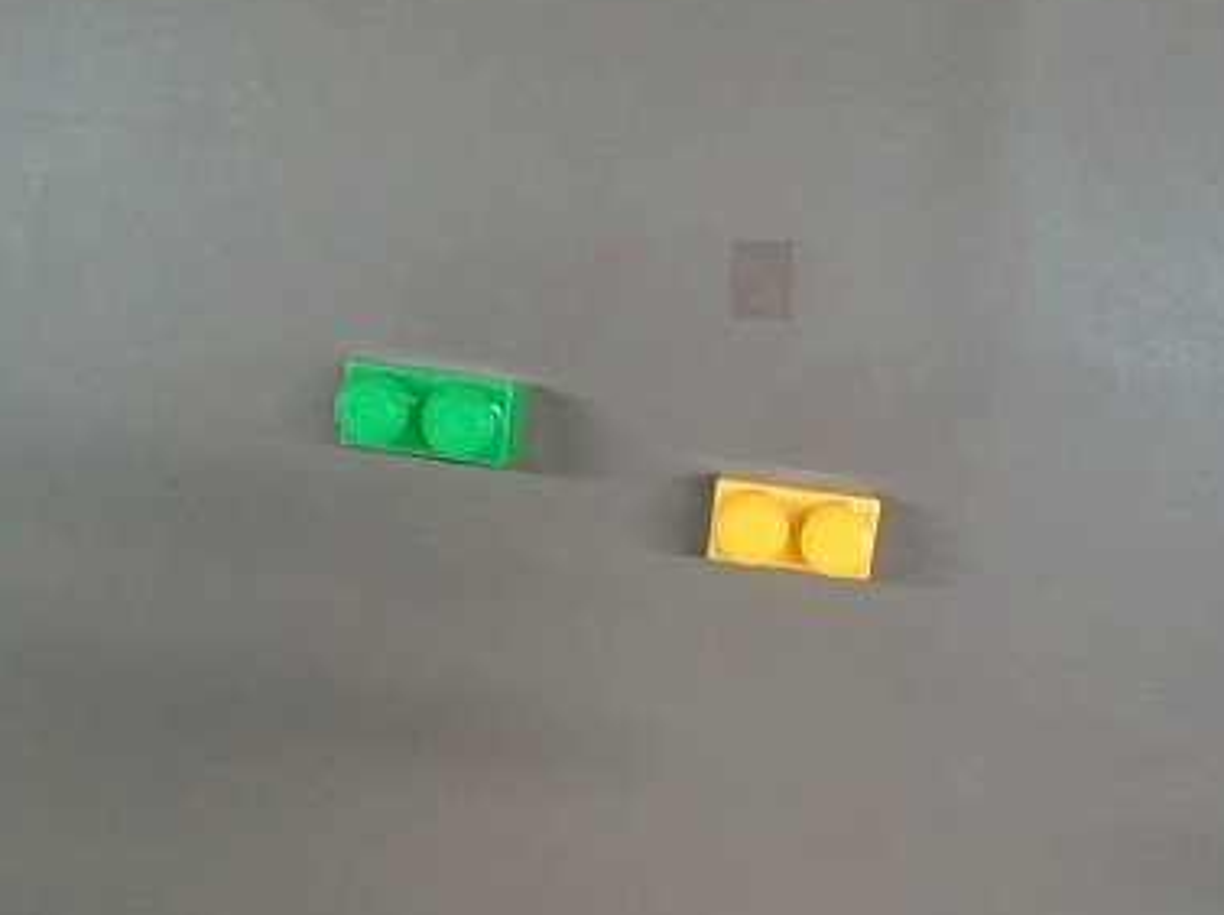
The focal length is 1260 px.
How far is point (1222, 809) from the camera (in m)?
0.532
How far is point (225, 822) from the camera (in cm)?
54.3
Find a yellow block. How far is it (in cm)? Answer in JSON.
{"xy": [816, 530], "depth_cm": 46.2}
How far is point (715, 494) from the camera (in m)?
0.474
